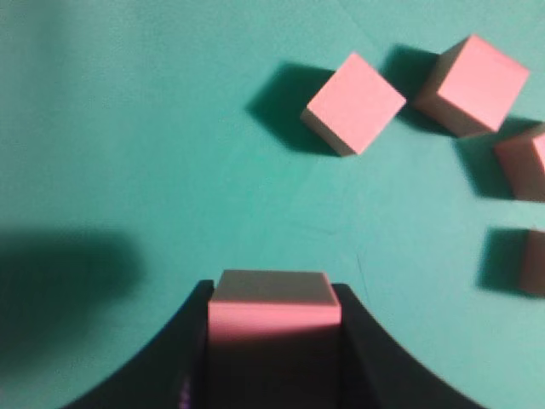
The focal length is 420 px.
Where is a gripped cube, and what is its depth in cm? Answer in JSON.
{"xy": [275, 319], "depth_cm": 9.4}
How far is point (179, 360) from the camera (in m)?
0.08
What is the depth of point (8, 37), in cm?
19.2
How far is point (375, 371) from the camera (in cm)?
7.5
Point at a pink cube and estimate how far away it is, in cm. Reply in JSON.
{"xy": [356, 102], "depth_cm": 17.3}
